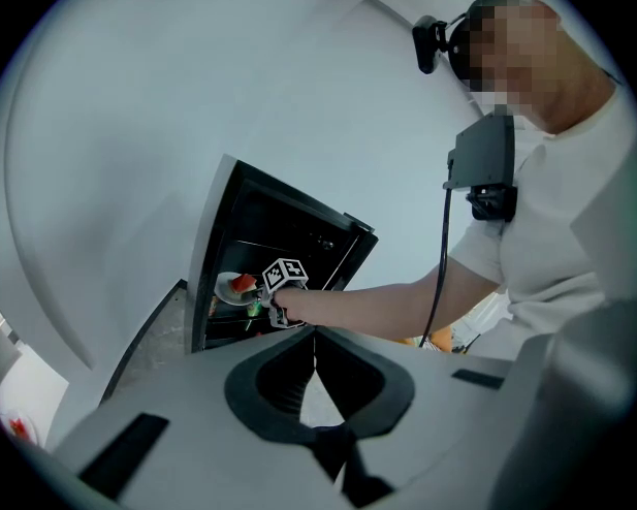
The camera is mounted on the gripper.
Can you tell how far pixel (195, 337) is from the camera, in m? 0.333
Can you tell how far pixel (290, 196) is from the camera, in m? 0.275
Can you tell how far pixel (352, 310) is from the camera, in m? 0.271
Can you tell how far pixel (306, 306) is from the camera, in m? 0.314
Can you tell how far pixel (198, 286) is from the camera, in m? 0.271
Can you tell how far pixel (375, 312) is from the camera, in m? 0.250
